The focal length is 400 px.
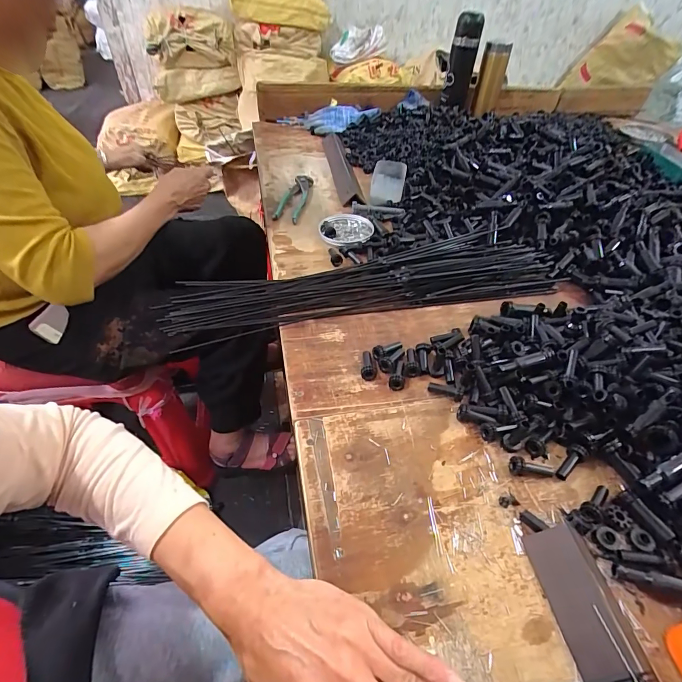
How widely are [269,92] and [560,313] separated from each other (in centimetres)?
81.5

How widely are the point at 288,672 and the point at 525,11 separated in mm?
2828

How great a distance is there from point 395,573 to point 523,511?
12.8cm

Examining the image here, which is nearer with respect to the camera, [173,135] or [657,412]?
[657,412]

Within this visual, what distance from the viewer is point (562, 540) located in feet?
1.036

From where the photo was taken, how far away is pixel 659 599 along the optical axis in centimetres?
30.9

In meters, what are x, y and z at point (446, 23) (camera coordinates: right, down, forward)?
(0.525, -1.586, 1.972)

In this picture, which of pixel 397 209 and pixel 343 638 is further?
pixel 397 209

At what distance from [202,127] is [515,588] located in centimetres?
231.5

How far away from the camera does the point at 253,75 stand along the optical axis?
1874mm

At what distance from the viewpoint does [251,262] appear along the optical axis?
2.862 feet

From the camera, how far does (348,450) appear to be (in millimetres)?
389

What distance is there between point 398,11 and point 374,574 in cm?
262.6

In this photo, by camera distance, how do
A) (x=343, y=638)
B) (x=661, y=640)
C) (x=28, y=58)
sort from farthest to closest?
(x=28, y=58)
(x=661, y=640)
(x=343, y=638)

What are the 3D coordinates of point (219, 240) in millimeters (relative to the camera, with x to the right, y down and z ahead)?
(-270, -223, 881)

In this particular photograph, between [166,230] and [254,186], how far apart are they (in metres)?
0.389

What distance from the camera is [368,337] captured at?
499mm

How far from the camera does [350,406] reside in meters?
0.425

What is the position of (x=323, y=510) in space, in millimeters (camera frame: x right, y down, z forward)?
(-16, 149, 347)

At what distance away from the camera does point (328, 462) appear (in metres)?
0.380

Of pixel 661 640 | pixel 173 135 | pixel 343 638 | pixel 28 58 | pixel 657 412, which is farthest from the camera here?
pixel 173 135

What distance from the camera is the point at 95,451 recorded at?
0.344 meters

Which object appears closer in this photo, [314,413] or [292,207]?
[314,413]
